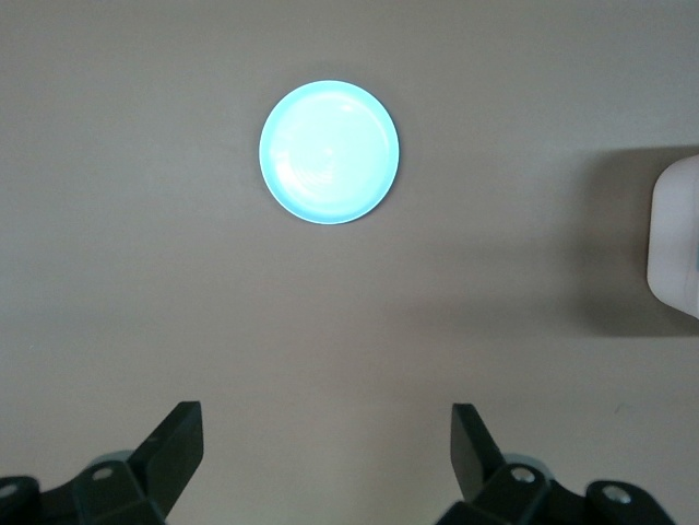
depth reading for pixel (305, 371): 0.627m.
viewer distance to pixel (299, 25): 0.555m.
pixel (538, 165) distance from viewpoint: 0.565m.
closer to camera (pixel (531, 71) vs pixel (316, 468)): Pixel (531, 71).
